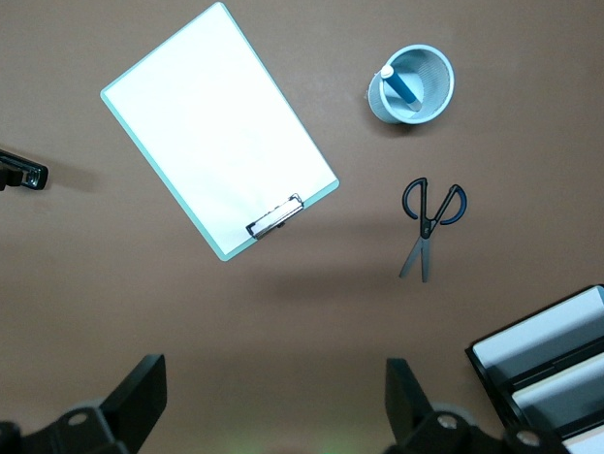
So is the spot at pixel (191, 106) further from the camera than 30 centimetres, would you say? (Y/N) Y
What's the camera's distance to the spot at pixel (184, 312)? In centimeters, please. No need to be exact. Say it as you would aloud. sixty-one centimetres
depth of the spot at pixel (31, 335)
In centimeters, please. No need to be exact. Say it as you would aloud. sixty-two centimetres
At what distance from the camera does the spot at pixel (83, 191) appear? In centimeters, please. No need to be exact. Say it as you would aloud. fifty-eight centimetres
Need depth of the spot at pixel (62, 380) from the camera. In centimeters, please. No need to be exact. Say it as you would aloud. sixty-four centimetres
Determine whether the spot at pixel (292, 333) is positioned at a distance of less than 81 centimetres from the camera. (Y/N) Y
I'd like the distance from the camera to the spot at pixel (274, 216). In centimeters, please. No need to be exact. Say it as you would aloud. fifty-seven centimetres
